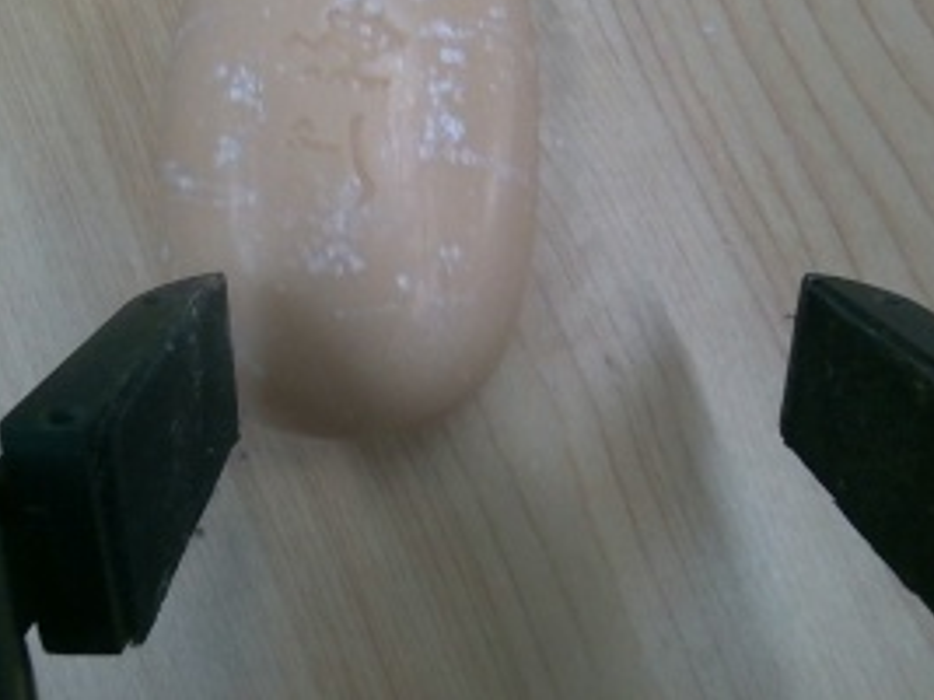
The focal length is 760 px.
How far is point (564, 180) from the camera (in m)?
0.13
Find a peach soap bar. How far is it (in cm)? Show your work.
Position in the image: (351, 148)
Edge pixels: (162, 154), (536, 154)
Size in pixels = 536 − 162 = 374 px
Actual size ≈ 5.4 cm
Depth = focal length × actual size / size in pixels = 760 × 5.4 / 374 = 11.0 cm
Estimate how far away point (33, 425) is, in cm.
6.2
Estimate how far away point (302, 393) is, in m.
0.11
